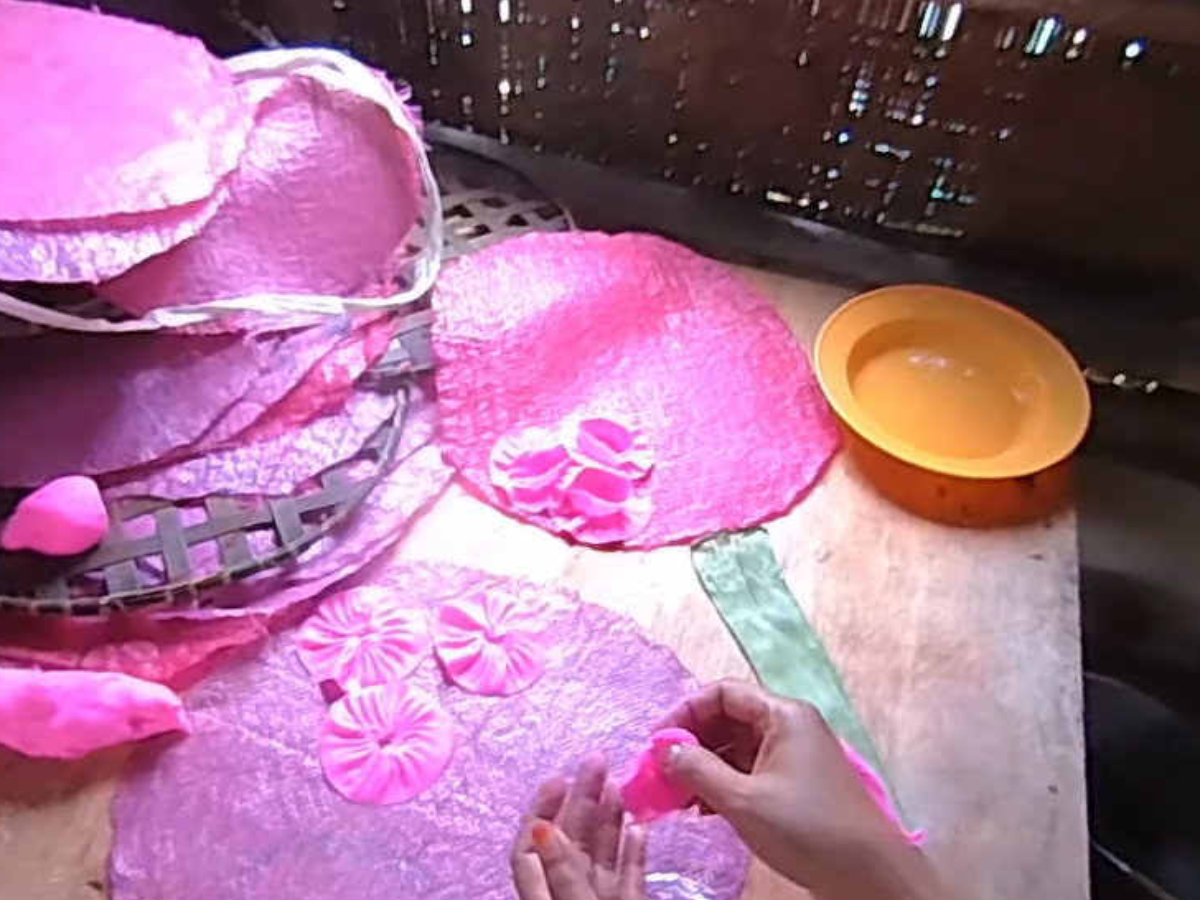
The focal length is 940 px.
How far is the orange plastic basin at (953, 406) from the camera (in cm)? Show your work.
Opposite edges: (821, 391), (1090, 391)
Physical size ≈ 22.2 cm
Apparent size = 1090 - 821 = 269 px
Distance from the camera = focal length · physical size / apparent size = 940 · 22.2 / 269 = 77.6 cm
